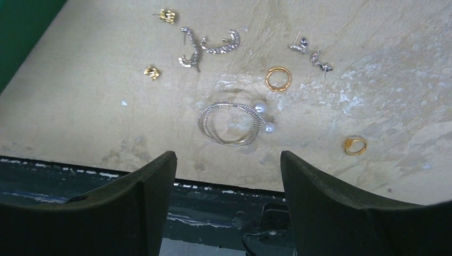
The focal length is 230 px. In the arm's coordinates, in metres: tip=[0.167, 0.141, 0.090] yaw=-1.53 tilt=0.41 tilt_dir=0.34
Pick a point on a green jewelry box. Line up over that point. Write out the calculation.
Green jewelry box: pixel (27, 15)
Spot straight below the gripper: (240, 104)
Gap right in the image ~ -0.159 m
Gap up in the image ~ 0.080 m
Image right, in the arm's axes = (cos(yaw), sin(yaw)) = (cos(-1.53), sin(-1.53)) = (0.041, -0.999)
Image up, in the arm's axes = (-sin(yaw), cos(yaw)) = (0.999, 0.041)
Move = gap right * image right + gap up * image up = -0.159 * (0.041, -0.999) + 0.080 * (0.999, 0.041) = (0.073, 0.162) m
New position = tip + move = (0.167, 0.141) + (0.073, 0.162) = (0.240, 0.303) m
Length of the move = sqrt(0.073**2 + 0.162**2) = 0.178 m
Already lined up (within 0.02 m)? 0.178 >= 0.02, so no
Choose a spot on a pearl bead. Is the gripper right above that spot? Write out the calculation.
Pearl bead: pixel (259, 105)
Spot straight below the gripper: (240, 104)
Gap right in the image ~ 0.019 m
Gap up in the image ~ 0.000 m
Image right, in the arm's axes = (cos(yaw), sin(yaw)) = (cos(-1.53), sin(-1.53)) = (0.041, -0.999)
Image up, in the arm's axes = (-sin(yaw), cos(yaw)) = (0.999, 0.041)
Move = gap right * image right + gap up * image up = 0.019 * (0.041, -0.999) + 0.000 * (0.999, 0.041) = (0.001, -0.019) m
New position = tip + move = (0.167, 0.141) + (0.001, -0.019) = (0.168, 0.122) m
Length of the move = sqrt(0.001**2 + (-0.019)**2) = 0.019 m
Lined up (within 0.02 m)? 0.019 < 0.02, so yes
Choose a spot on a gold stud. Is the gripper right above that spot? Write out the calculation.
Gold stud: pixel (151, 71)
Spot straight below the gripper: (240, 104)
Gap right in the image ~ -0.083 m
Gap up in the image ~ 0.030 m
Image right, in the arm's axes = (cos(yaw), sin(yaw)) = (cos(-1.53), sin(-1.53)) = (0.041, -0.999)
Image up, in the arm's axes = (-sin(yaw), cos(yaw)) = (0.999, 0.041)
Move = gap right * image right + gap up * image up = -0.083 * (0.041, -0.999) + 0.030 * (0.999, 0.041) = (0.027, 0.084) m
New position = tip + move = (0.167, 0.141) + (0.027, 0.084) = (0.194, 0.225) m
Length of the move = sqrt(0.027**2 + 0.084**2) = 0.088 m
Lined up (within 0.02 m)? 0.088 >= 0.02, so no
